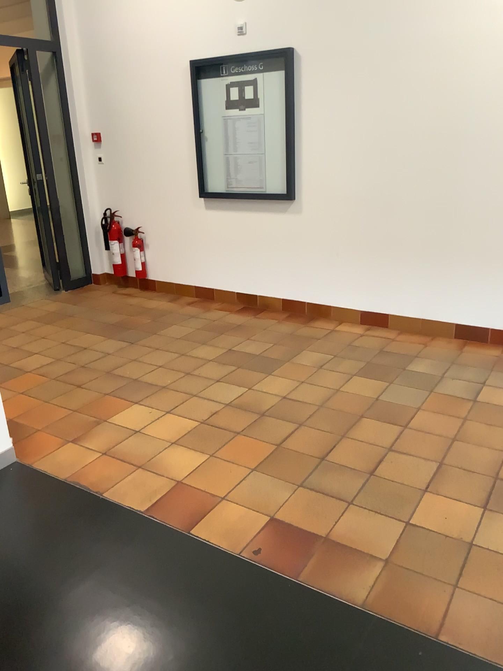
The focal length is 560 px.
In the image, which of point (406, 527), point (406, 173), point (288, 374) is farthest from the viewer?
point (406, 173)

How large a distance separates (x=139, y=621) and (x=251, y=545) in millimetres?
511

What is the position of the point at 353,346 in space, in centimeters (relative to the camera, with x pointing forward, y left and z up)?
(413, -76, -13)

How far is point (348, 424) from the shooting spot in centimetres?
304

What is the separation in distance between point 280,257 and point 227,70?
158 centimetres

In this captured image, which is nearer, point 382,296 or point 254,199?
point 382,296

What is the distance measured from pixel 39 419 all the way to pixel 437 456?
217cm

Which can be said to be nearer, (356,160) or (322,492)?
(322,492)

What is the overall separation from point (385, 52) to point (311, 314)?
2060mm

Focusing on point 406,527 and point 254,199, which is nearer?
point 406,527

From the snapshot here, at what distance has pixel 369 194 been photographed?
4.26 m

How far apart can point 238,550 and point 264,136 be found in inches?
136

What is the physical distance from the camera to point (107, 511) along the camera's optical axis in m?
2.39

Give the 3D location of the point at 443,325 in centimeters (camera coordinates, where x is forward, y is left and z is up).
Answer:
(437, -151, 2)

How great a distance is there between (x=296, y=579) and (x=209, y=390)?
1.65 meters

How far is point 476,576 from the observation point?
1.98m

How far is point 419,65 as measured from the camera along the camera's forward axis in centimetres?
380

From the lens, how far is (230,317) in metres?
4.79

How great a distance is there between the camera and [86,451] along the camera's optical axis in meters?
2.85

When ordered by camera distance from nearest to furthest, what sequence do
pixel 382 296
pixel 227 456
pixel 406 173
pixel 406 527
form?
pixel 406 527 < pixel 227 456 < pixel 406 173 < pixel 382 296

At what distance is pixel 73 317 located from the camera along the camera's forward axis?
16.1 feet

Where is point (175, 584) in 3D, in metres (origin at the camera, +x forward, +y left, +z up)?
(1.98, 0.27, -0.91)

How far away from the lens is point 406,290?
172 inches
